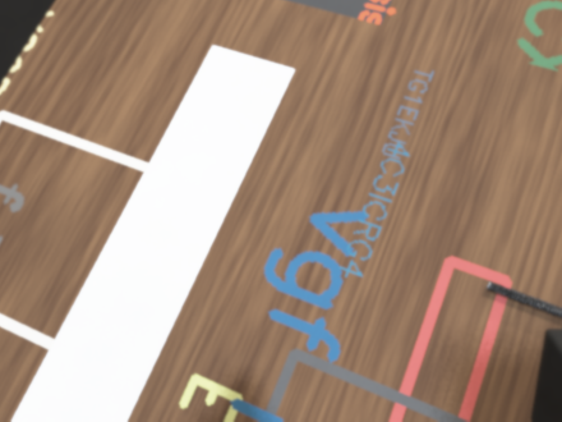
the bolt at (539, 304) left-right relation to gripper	right
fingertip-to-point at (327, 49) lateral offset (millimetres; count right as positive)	+25
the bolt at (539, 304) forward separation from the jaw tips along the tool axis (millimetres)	101
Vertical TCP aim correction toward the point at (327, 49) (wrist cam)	up
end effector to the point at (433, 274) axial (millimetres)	117
